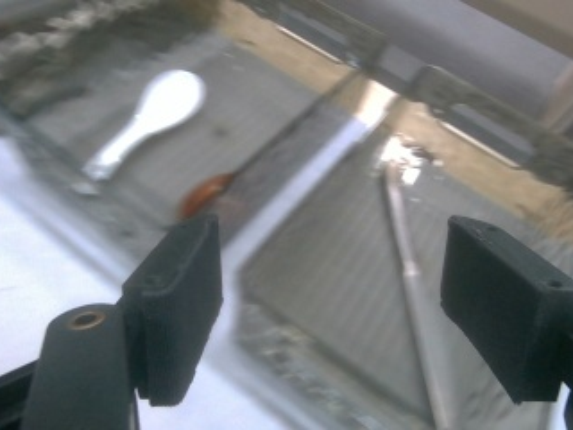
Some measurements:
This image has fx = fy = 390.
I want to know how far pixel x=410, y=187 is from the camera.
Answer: about 341 millimetres
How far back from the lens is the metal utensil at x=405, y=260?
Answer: about 294 millimetres
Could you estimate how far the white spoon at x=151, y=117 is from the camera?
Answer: about 315 millimetres
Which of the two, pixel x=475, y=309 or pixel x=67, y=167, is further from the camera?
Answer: pixel x=67, y=167
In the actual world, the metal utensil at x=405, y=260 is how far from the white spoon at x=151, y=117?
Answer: about 230 millimetres
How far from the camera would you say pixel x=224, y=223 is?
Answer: about 246 millimetres
